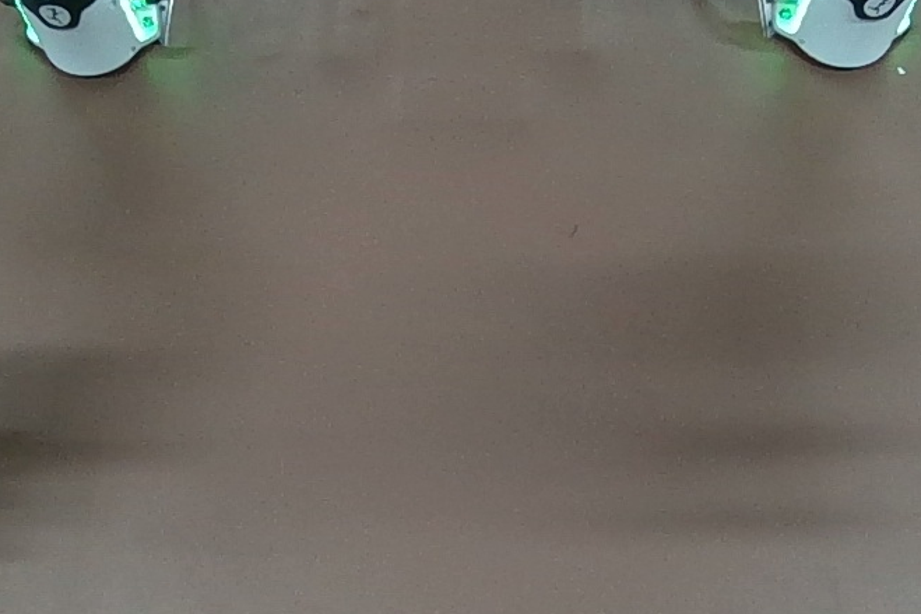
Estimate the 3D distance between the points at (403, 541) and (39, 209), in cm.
66.3
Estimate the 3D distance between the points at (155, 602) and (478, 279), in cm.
54.1
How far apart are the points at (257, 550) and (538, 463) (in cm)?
34.0
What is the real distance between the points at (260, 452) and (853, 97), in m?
0.919
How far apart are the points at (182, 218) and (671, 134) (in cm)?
66.4
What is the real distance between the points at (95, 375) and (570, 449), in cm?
59.1
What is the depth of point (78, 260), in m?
1.200
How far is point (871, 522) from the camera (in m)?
1.054
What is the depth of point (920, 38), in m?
1.278
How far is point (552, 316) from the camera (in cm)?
115.3
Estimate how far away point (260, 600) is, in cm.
104.2
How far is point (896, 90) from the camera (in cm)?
125.3
